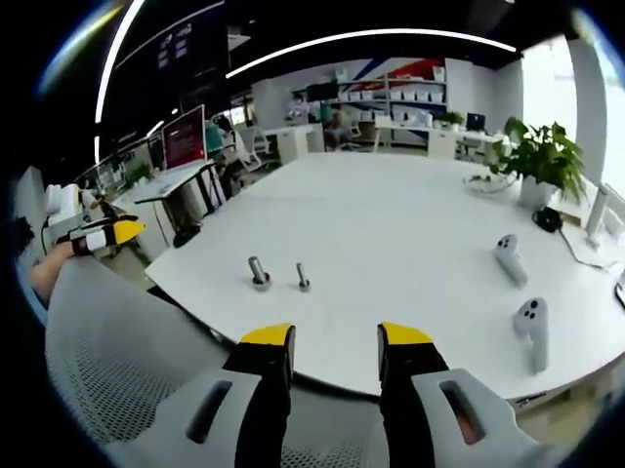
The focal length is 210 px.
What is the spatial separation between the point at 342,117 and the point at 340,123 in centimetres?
15.8

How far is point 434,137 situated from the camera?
2261mm

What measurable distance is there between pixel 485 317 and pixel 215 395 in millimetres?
374

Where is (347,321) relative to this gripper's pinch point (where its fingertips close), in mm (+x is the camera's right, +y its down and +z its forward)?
(21, 78, 174)

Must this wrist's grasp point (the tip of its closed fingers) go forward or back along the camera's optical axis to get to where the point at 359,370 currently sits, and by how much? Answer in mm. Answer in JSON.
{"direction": "forward", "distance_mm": 103}

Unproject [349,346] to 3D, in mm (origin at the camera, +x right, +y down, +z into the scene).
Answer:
(33, 159, 265)

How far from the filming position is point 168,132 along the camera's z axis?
0.697 m

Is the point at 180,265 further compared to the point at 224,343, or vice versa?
the point at 180,265

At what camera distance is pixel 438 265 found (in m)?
0.367

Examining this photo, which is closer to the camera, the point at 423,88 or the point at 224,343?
the point at 224,343

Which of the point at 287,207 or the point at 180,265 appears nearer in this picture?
the point at 180,265

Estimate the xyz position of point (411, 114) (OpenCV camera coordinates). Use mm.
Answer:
(2003, -2849, 3975)

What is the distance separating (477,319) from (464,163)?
101.3 centimetres

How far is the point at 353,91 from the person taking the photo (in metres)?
4.336

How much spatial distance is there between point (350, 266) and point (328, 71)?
5.834 meters

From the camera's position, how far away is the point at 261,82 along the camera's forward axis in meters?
4.770

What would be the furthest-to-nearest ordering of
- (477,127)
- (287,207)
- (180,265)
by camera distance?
(477,127)
(287,207)
(180,265)

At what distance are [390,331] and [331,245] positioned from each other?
37.6 centimetres

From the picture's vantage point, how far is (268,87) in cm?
484.9

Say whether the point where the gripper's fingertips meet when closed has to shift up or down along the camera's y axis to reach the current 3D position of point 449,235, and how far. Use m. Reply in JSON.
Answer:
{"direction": "up", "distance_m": 0.056}

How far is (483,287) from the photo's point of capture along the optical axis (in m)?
0.299

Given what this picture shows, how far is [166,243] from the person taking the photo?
5.257 ft

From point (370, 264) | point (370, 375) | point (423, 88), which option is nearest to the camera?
point (370, 375)

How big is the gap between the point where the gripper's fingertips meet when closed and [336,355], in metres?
0.170

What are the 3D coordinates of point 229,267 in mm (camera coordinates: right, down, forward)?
(-223, 74, 441)

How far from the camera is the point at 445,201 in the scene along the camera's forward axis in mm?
579

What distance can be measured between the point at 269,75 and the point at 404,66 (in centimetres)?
378.3
